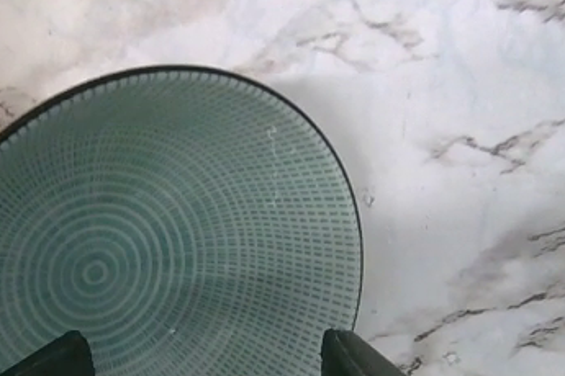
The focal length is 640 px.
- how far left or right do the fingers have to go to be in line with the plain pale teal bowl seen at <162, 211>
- Left 1.1 centimetres.
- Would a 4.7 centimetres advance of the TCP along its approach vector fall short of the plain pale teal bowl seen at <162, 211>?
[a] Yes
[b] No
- b
